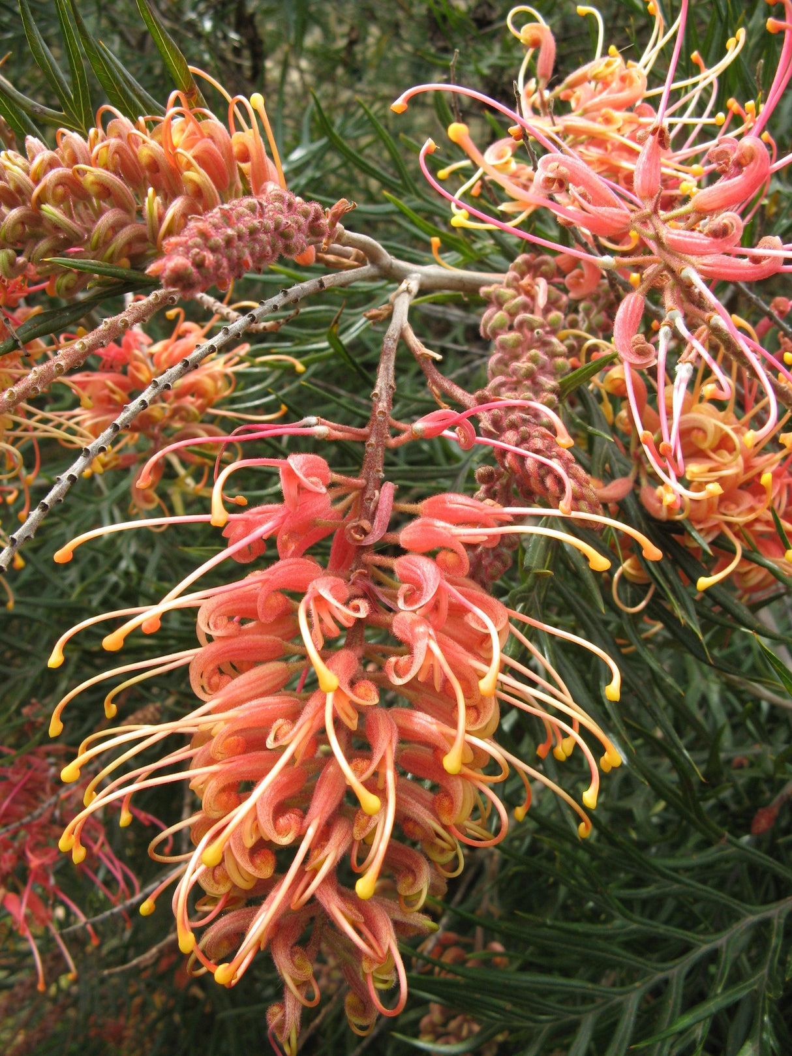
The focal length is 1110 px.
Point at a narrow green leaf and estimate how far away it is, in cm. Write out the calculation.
Pixel: (703, 1011)
Edges: (634, 1047), (761, 976)
Size in the image = sqrt((761 - 634)^2 + (1047 - 976)^2) = 145 px
Actual size: about 3.9 cm
Distance from the camera = focal length * actual size / size in the image = 1110 * 3.9 / 145 = 29.9 cm
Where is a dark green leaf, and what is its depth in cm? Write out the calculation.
Pixel: (106, 271)
Edges: (45, 257), (158, 282)
Size in the image = sqrt((158 - 45)^2 + (282 - 257)^2) = 116 px
Actual size: about 2.5 cm
Distance from the camera = focal length * actual size / size in the image = 1110 * 2.5 / 116 = 23.9 cm
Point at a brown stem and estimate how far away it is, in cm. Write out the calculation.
Pixel: (385, 397)
Edges: (363, 520), (410, 274)
Size in the image = sqrt((410 - 363)^2 + (520 - 274)^2) = 250 px
Actual size: about 5.3 cm
Distance from the camera = focal length * actual size / size in the image = 1110 * 5.3 / 250 = 23.5 cm
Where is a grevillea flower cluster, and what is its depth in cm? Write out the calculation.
Pixel: (335, 723)
Edges: (271, 1035), (440, 412)
Size in the image = sqrt((440 - 271)^2 + (1035 - 412)^2) = 646 px
Actual size: about 12.8 cm
Distance from the camera = focal length * actual size / size in the image = 1110 * 12.8 / 646 = 22.0 cm
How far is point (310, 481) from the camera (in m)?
0.222
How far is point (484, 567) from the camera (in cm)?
24.3
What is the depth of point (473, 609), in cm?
21.5
